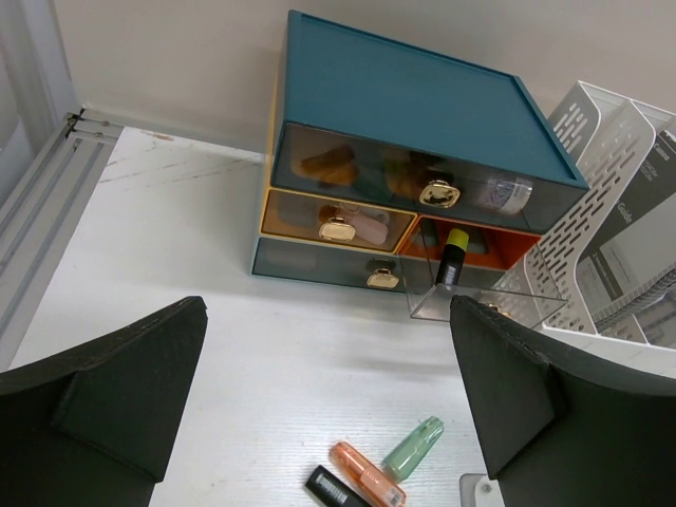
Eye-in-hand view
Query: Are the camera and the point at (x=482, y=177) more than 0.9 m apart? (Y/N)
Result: N
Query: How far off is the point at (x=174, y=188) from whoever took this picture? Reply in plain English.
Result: 0.569 m from the camera.
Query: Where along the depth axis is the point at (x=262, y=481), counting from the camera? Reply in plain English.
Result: Somewhere near 0.382 m.
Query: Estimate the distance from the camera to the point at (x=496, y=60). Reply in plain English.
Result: It's roughly 0.600 m from the lens.
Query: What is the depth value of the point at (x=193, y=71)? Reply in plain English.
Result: Approximately 0.598 m.
